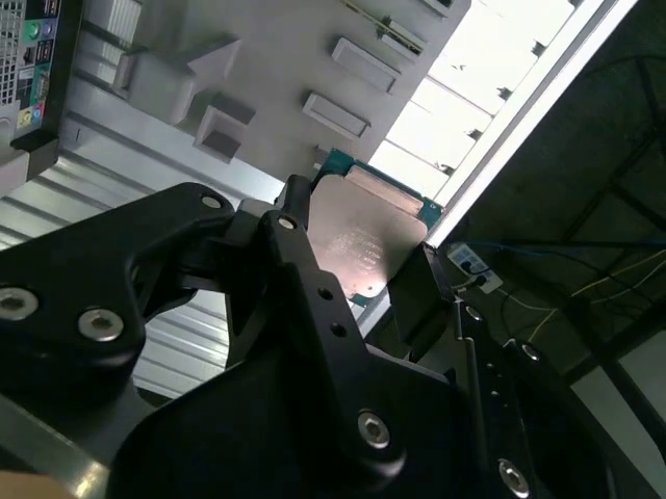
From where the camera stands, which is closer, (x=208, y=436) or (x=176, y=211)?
(x=208, y=436)

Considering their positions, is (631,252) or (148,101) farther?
(631,252)

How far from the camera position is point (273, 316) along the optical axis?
0.290ft

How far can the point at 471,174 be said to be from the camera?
15.22 inches

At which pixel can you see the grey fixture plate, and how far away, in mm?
(272,62), 333 mm

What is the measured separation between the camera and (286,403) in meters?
0.068

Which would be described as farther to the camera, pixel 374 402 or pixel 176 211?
pixel 176 211

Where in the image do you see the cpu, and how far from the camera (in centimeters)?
[369,234], 14.4 centimeters

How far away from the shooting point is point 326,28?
31.9cm

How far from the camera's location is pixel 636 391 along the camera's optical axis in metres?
1.114

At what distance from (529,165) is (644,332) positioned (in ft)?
1.935

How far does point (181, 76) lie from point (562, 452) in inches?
8.68

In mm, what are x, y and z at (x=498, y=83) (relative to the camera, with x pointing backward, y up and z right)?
(-344, 138, 141)

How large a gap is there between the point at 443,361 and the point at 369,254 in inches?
2.13

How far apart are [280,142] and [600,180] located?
48.29 inches

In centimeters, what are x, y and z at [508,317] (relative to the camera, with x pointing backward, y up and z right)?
(-155.5, -26.7, 67.1)

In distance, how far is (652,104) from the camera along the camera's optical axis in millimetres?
1115

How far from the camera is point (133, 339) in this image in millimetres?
61

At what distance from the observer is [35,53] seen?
0.305 meters
